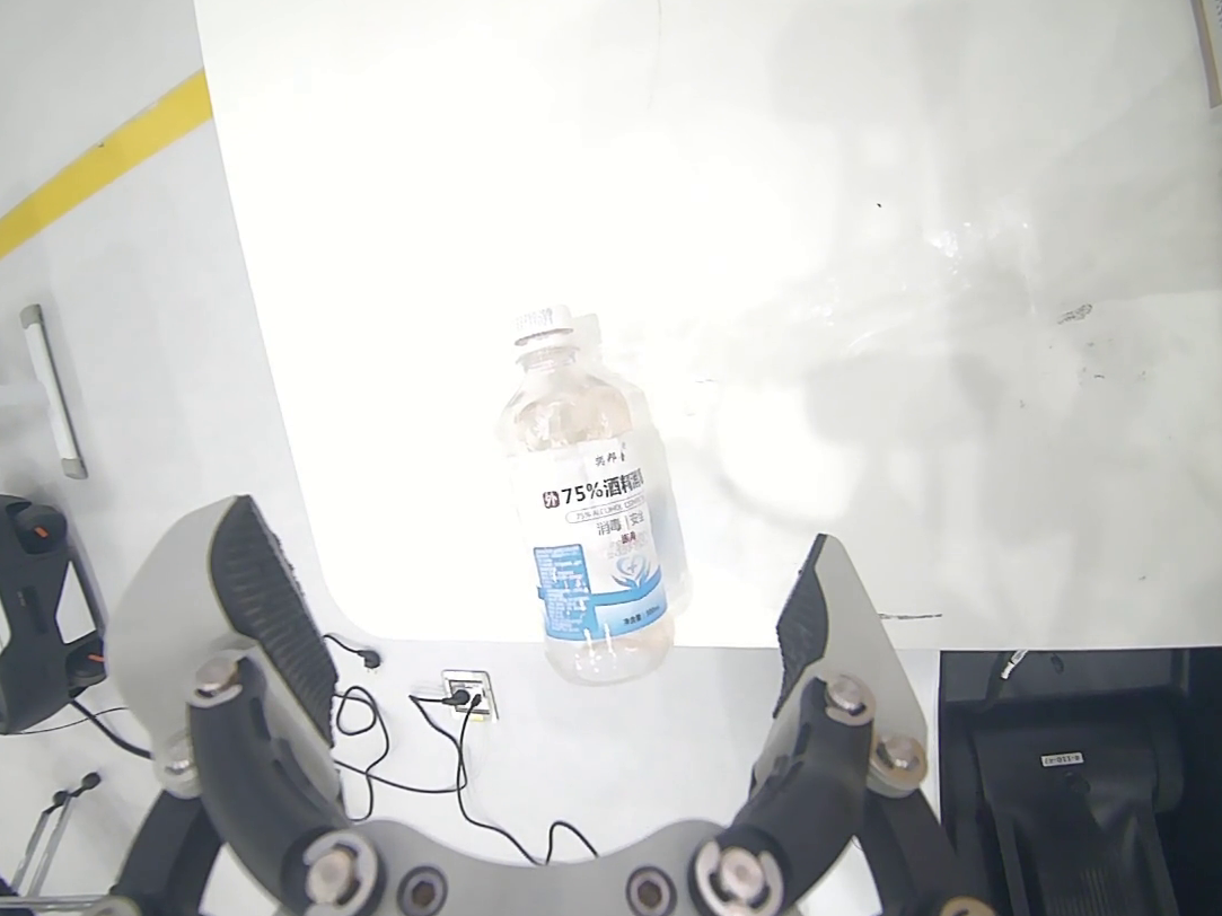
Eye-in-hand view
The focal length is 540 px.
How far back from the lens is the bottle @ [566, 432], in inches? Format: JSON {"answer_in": 10}
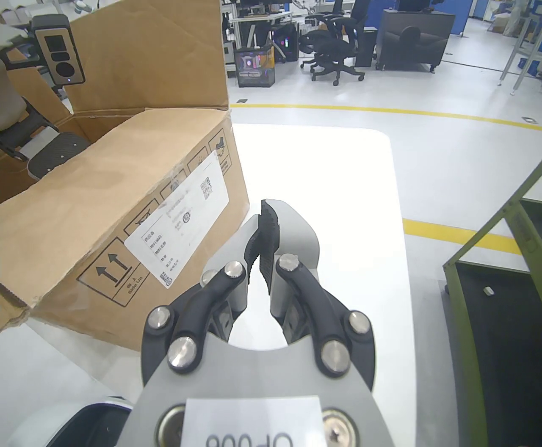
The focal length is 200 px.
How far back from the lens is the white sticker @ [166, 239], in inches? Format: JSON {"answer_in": 7}
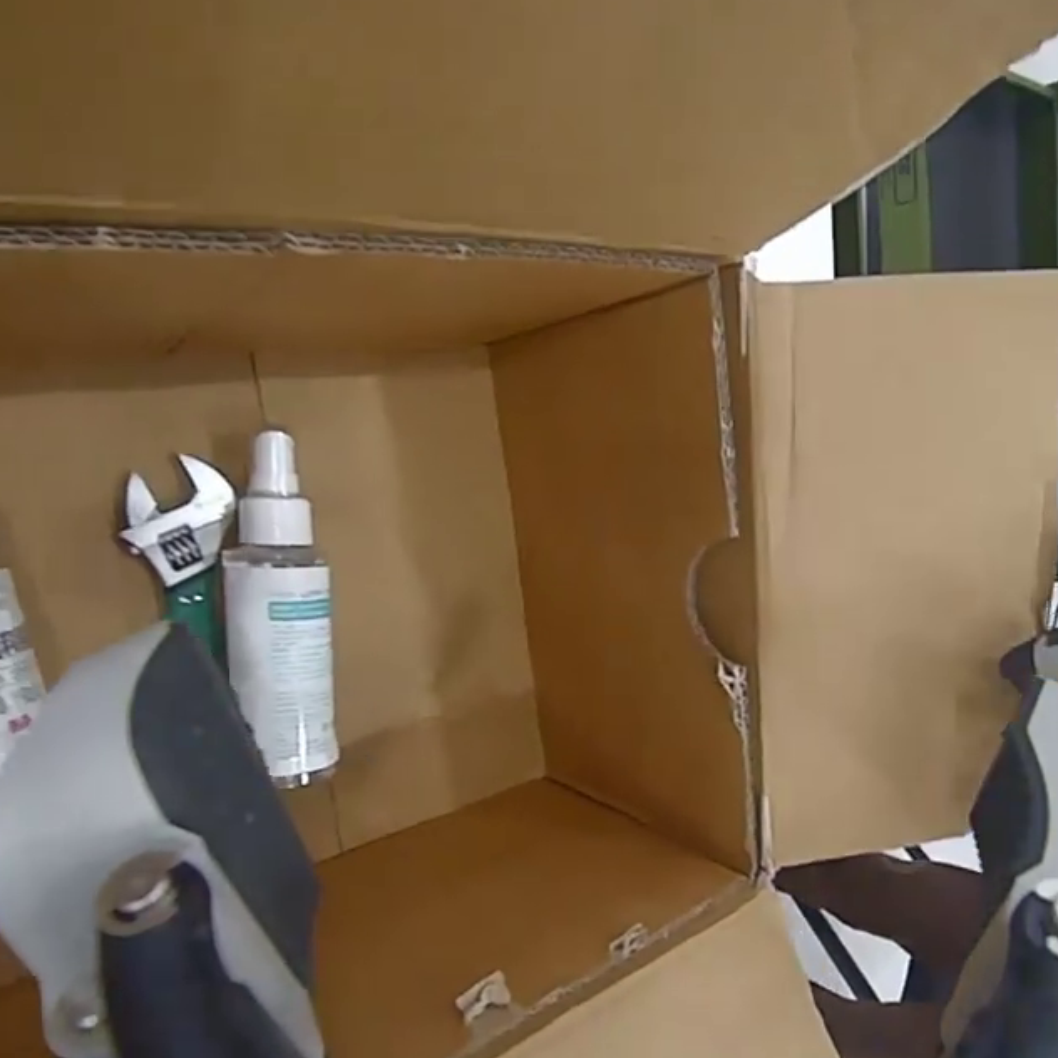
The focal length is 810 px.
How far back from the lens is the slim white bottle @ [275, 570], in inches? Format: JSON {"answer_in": 12}
